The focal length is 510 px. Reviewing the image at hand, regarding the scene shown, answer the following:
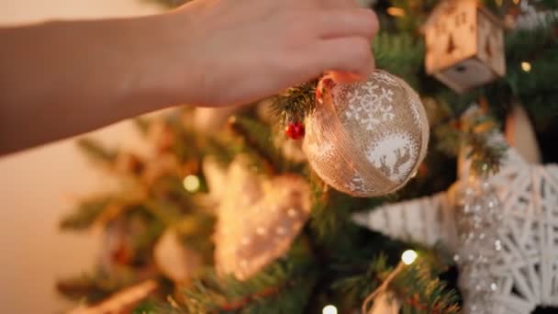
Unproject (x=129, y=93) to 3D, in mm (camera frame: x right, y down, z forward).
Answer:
(-81, -35, 279)

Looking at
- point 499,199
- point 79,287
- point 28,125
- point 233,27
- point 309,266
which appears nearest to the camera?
point 28,125

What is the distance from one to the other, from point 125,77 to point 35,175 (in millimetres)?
852

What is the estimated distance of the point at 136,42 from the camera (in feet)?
0.94

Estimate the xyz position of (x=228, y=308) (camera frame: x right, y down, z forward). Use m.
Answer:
(-0.05, 0.15, 0.52)

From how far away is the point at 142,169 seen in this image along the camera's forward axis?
0.96m

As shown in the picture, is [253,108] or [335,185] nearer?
[335,185]

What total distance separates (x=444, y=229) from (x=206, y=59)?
0.34 metres

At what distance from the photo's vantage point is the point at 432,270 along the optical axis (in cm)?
51

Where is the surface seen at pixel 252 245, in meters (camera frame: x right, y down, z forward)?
(-0.03, 0.10, 0.56)

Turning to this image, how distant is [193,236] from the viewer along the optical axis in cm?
77

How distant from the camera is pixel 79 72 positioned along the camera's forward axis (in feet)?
0.87

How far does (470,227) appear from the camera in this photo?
491 millimetres

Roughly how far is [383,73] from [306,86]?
60 millimetres

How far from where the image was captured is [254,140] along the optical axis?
0.59m

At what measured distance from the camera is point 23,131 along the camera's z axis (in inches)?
10.4

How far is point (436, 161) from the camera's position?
62 cm

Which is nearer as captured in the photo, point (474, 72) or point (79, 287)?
point (474, 72)

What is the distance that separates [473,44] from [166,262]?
53cm

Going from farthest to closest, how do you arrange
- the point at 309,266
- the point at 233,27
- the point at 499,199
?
the point at 309,266 → the point at 499,199 → the point at 233,27

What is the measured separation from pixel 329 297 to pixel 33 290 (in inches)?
26.2

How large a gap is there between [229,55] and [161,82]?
0.04 m
